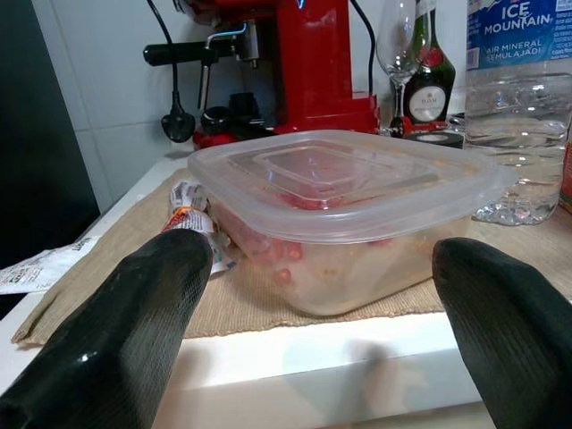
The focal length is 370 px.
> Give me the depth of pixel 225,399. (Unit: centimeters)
~14.3 cm
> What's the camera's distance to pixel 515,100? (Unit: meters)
~0.219 m
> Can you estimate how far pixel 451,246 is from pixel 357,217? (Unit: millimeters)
~45 mm
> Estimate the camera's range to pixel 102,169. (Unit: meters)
~0.645 m
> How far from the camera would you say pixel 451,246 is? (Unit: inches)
~3.7 in
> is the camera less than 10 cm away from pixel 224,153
no
